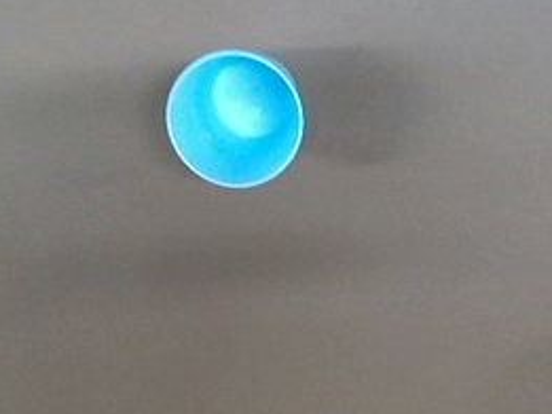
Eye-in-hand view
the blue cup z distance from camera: 53.6 centimetres
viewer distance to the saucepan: not in the image
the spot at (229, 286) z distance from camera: 58.5 centimetres
